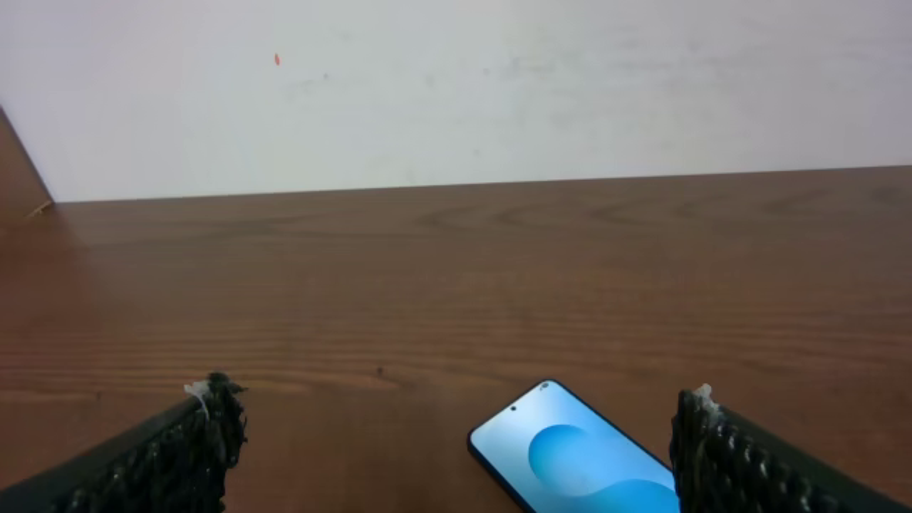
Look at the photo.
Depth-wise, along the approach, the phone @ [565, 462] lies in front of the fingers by 11 cm.
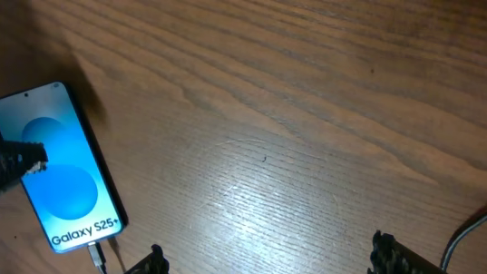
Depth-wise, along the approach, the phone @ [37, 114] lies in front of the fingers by 19 cm.
